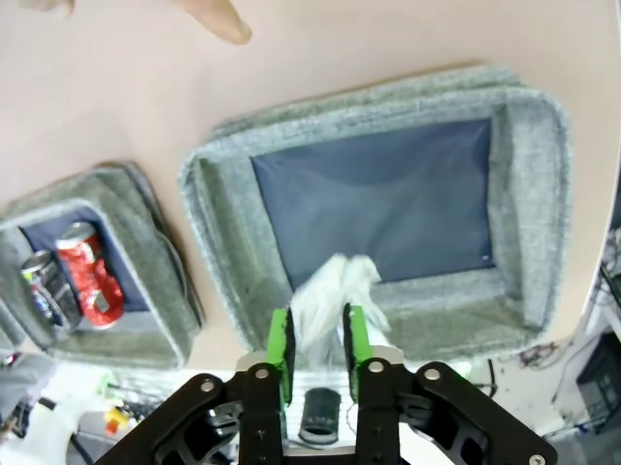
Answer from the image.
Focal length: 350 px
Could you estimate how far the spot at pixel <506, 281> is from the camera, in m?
The camera is 0.323 m from the spot at pixel <506, 281>.
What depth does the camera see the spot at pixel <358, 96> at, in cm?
Roughly 24.3 cm.
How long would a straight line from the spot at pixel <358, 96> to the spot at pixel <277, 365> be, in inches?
Just about 8.0 in.
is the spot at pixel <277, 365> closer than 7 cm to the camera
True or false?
False
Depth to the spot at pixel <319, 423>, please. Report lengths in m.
0.621 m, roughly.
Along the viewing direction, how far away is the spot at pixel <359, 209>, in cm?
31.7 cm from the camera.
